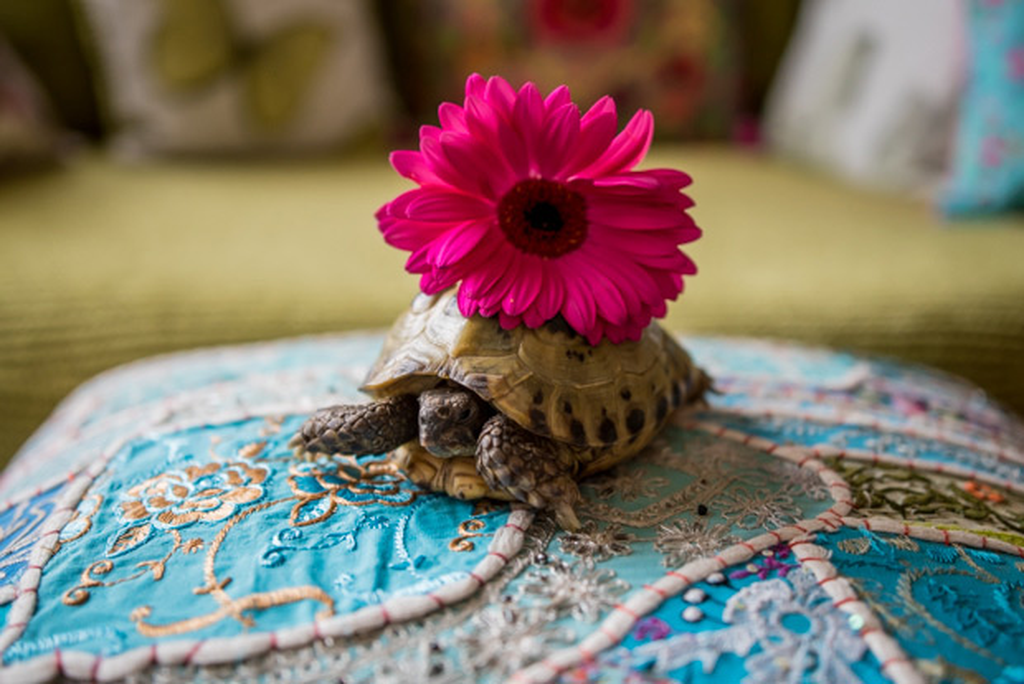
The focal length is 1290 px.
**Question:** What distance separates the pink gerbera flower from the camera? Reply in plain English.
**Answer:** Depth: 400 mm.

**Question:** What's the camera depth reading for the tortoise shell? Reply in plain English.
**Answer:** Maybe 391 mm.

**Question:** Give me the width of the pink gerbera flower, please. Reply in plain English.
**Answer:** It's about 99 mm across.

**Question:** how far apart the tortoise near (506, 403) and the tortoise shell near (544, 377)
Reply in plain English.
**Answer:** approx 15 mm

